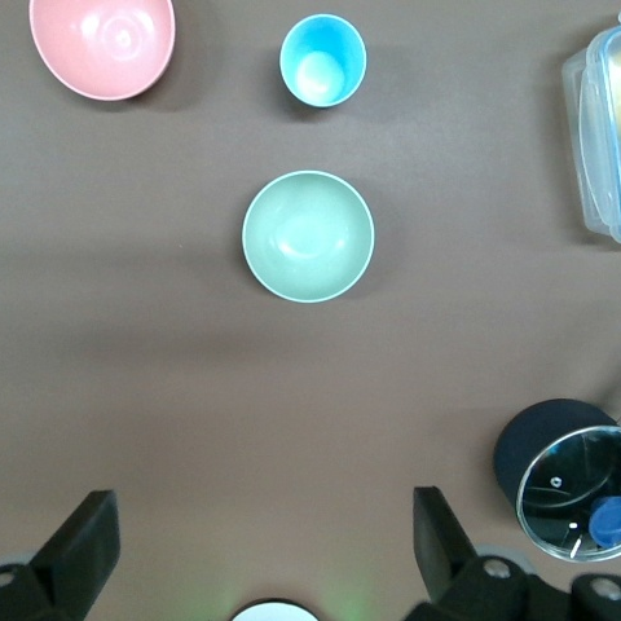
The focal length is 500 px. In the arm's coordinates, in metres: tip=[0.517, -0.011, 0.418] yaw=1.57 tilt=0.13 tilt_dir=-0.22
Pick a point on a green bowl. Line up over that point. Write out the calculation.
Green bowl: pixel (307, 227)
Spot straight below the gripper: (297, 279)
Offset right in the picture ≈ 0.011 m
Offset up in the picture ≈ 0.055 m
Picture right, in the arm's axes = (cos(yaw), sin(yaw)) = (cos(1.57), sin(1.57)) = (0.001, 1.000)
Picture up, in the arm's axes = (-sin(yaw), cos(yaw)) = (-1.000, 0.001)
Move = offset right × picture right + offset up × picture up = 0.011 × (0.001, 1.000) + 0.055 × (-1.000, 0.001) = (-0.055, 0.011) m
New position = tip + move = (0.517, -0.011) + (-0.055, 0.011) = (0.462, 0.000) m
Length of the move = √((-0.055)² + 0.011²) = 0.056 m
Lined up before moving (within 0.02 m)? 0.056 ≥ 0.02, so no
